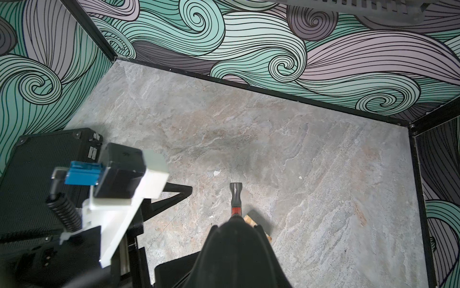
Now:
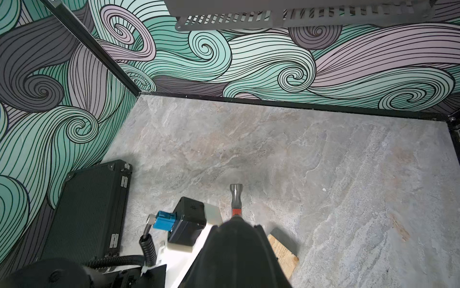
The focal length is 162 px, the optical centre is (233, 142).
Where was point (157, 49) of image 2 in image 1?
[140, 8]
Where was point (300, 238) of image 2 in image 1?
[274, 220]
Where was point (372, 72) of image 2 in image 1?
[356, 73]
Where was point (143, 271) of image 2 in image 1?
moved
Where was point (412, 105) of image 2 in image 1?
[383, 109]
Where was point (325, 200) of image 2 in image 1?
[300, 187]
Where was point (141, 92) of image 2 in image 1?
[117, 57]
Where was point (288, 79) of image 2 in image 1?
[279, 67]
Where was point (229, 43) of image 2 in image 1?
[224, 17]
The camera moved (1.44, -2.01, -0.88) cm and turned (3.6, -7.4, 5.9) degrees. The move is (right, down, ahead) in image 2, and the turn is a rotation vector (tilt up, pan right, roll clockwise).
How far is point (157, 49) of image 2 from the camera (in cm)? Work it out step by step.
Match in image 1: (140, 8)
Lens distortion: small, but non-square pixels can throw off triangulation
Depth ~ 57.1 cm
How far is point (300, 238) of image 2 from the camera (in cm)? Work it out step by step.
Match in image 1: (274, 220)
Lens distortion: small, but non-square pixels can throw off triangulation
Depth ~ 41.1 cm
